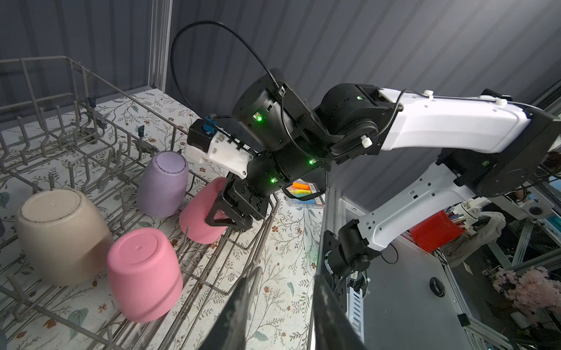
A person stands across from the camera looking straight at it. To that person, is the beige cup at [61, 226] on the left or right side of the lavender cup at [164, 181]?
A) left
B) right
B
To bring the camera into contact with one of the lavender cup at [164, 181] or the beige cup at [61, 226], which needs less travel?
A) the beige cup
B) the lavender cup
A
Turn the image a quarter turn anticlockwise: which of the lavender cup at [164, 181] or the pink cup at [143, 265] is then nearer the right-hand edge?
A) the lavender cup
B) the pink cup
B
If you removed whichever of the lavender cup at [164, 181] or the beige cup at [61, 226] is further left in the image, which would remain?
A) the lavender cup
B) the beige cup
A
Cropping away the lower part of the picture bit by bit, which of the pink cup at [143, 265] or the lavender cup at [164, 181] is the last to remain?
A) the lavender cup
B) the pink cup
A
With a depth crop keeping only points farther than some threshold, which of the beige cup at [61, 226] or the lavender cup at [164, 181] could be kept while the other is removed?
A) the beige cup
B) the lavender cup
B
